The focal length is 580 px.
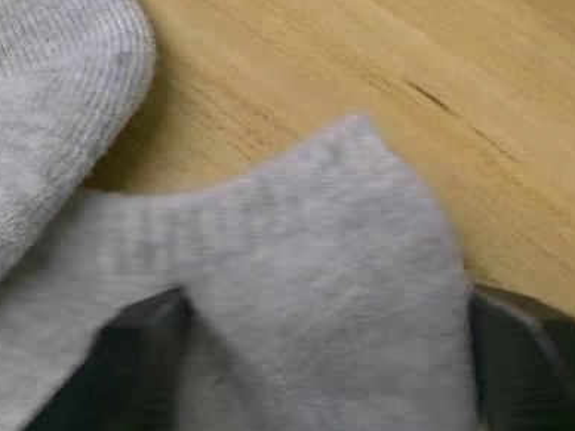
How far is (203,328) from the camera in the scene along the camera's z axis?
0.098 meters

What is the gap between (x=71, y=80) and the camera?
0.342ft

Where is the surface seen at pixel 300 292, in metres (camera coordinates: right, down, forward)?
(0.002, 0.013, 0.098)

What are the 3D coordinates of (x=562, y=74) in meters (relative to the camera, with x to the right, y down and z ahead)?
(0.059, -0.030, 0.127)

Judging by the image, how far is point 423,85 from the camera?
12.6 cm

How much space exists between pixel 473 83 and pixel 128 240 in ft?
0.261

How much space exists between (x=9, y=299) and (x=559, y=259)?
105 mm

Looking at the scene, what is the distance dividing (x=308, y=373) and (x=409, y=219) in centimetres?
3.3

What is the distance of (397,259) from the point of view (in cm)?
10.0

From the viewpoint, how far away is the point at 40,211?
0.094 m

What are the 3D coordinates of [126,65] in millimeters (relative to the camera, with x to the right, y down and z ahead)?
(-30, -27, 107)

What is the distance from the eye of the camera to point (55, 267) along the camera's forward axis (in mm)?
101

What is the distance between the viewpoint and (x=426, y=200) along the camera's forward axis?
106 millimetres

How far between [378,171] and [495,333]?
0.122ft

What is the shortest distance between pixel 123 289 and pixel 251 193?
0.094 feet

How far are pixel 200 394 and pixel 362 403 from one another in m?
0.027

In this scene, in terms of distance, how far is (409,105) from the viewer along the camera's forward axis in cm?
12.5

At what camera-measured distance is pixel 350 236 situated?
102mm
